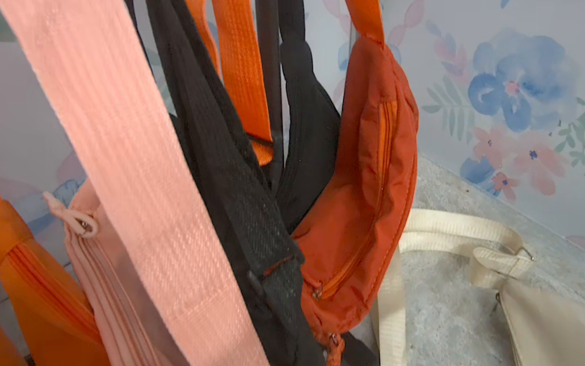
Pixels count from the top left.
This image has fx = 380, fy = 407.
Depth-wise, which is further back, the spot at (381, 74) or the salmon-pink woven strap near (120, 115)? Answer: The spot at (381, 74).
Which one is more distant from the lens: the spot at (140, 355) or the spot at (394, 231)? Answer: The spot at (394, 231).
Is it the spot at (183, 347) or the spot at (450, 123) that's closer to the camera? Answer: The spot at (183, 347).
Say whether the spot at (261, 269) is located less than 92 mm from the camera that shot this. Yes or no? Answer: No.
